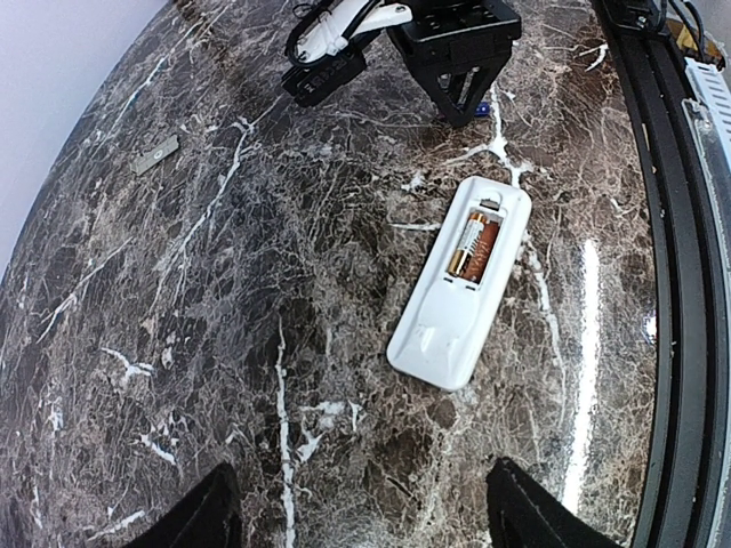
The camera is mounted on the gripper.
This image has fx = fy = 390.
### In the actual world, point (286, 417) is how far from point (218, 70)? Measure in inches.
15.2 inches

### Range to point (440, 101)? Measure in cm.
24.0 centimeters

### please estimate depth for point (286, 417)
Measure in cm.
23.0 centimeters

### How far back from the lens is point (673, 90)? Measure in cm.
23.9 centimeters

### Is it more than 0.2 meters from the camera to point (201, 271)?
yes

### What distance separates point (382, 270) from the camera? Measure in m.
0.250 meters

